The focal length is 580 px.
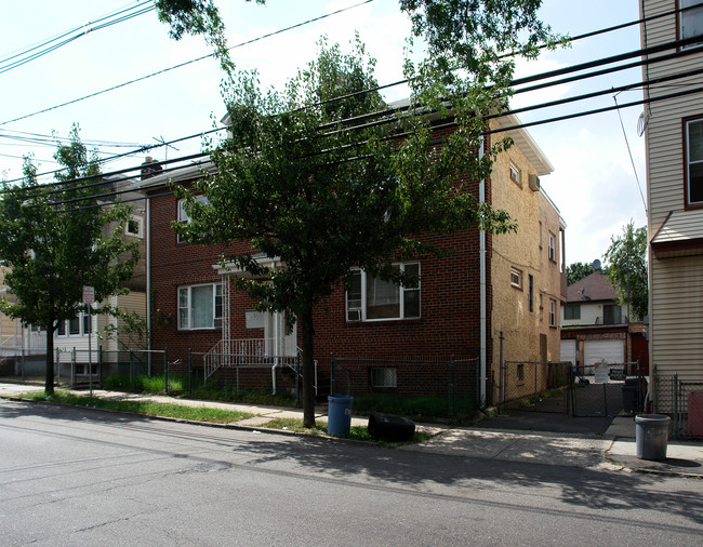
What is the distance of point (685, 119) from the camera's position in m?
12.4

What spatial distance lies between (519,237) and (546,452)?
364 inches

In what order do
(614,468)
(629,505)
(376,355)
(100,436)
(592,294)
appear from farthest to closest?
1. (592,294)
2. (376,355)
3. (100,436)
4. (614,468)
5. (629,505)

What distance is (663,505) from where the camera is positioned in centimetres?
673

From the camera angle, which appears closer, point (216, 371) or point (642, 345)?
point (216, 371)

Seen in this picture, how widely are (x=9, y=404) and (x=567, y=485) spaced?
49.7 ft

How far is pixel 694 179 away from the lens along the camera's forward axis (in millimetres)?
12328

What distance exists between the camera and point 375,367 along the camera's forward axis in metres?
15.9

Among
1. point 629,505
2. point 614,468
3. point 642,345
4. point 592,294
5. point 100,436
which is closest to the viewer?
point 629,505

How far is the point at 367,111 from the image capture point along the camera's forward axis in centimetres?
1254

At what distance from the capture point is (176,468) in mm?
8273

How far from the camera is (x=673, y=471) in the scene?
852 cm

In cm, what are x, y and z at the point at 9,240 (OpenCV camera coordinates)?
(-1017, -98, 1734)

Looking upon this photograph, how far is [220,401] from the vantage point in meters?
16.3

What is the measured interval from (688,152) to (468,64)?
5.45m

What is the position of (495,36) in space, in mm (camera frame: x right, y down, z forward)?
(2604, -4281, 10523)

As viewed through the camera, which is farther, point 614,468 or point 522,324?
point 522,324

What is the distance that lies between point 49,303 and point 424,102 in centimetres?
1298

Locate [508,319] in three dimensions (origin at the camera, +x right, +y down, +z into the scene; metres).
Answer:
(4.41, 1.29, 16.36)

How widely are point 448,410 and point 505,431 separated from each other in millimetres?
1523

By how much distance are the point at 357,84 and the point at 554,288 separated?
14.2 meters

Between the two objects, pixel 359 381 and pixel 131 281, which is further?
pixel 131 281

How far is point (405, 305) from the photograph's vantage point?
1561 cm
